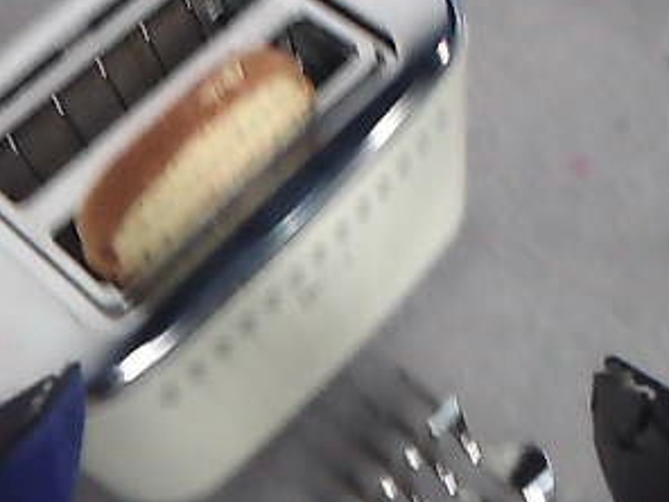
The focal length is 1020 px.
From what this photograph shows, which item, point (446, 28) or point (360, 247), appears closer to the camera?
point (446, 28)

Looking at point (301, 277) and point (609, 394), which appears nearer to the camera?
point (609, 394)

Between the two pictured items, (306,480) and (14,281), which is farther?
(306,480)

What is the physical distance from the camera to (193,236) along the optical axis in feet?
1.260

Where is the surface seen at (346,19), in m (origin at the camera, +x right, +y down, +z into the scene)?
(0.005, -0.097, 0.422)

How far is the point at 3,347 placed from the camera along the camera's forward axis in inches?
14.83

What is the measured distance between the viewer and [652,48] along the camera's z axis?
0.612m

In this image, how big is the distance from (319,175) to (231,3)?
0.115m

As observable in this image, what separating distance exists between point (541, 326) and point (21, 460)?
1.501 ft

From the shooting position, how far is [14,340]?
1.238 feet

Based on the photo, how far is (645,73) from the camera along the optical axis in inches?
23.80

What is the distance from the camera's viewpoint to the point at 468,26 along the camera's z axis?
0.636 meters

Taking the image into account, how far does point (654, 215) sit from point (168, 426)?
0.298 meters

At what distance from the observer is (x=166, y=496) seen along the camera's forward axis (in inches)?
19.30

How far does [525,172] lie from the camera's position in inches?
23.06

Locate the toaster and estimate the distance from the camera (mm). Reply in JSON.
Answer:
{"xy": [279, 306], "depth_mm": 414}

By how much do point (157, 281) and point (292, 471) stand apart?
0.605ft

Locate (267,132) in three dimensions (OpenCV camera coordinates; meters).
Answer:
(-0.025, -0.045, 0.386)
